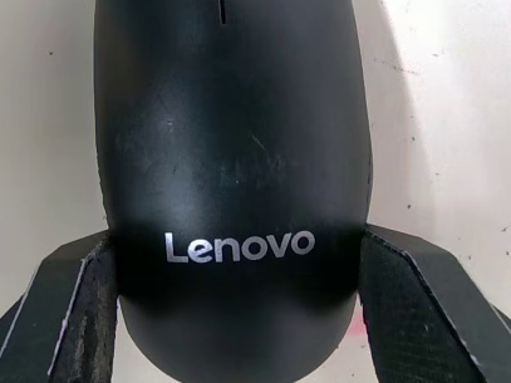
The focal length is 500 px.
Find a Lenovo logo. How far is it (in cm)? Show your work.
Position in the image: (226, 249)
Edges: (166, 248), (313, 246)
Size in the image = √((313 − 166)² + (248 − 246)²) = 147 px
Actual size ≈ 2.6 cm
Distance from the camera = focal length × actual size ÷ size in the image = 500 × 2.6 ÷ 147 = 8.8 cm
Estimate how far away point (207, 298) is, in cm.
8.7
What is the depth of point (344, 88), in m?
0.10
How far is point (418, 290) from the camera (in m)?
0.07
